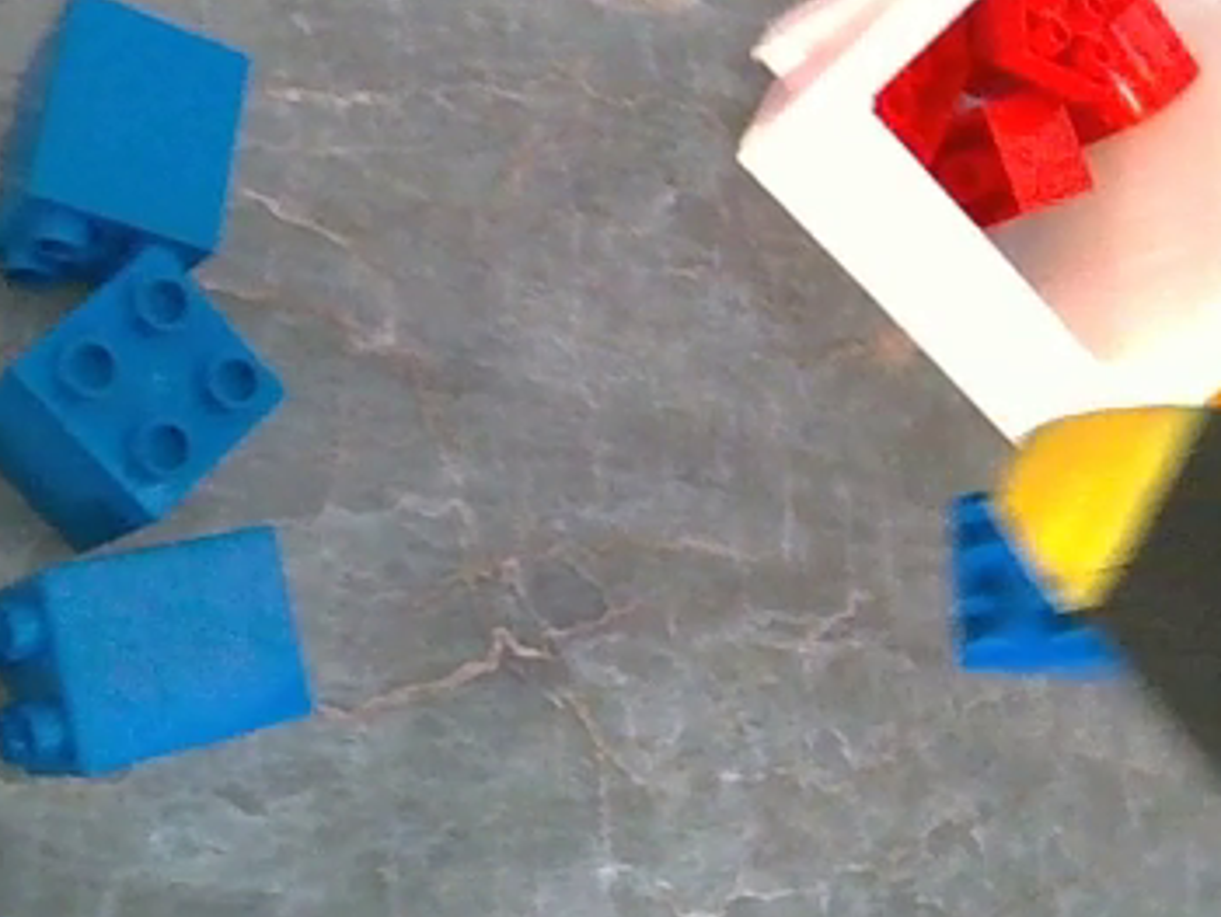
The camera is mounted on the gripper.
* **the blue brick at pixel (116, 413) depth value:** 8 inches.
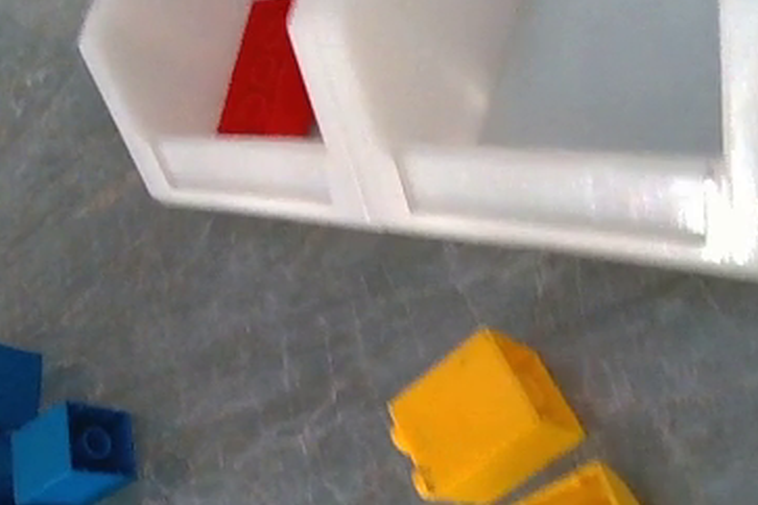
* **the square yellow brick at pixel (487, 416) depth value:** 9 inches.
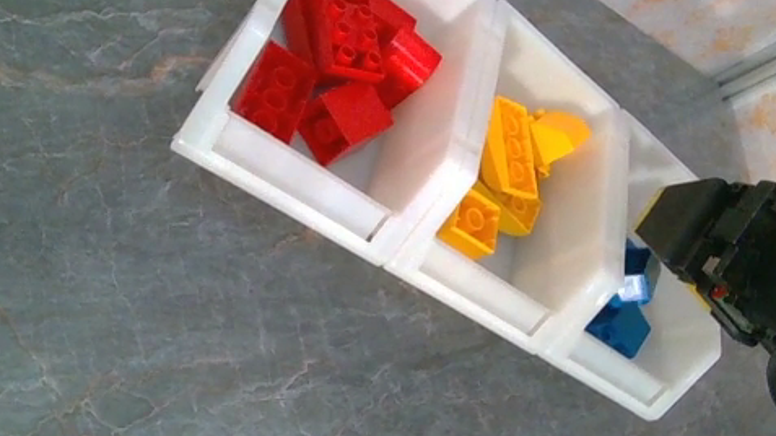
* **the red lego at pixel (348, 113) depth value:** 14 inches.
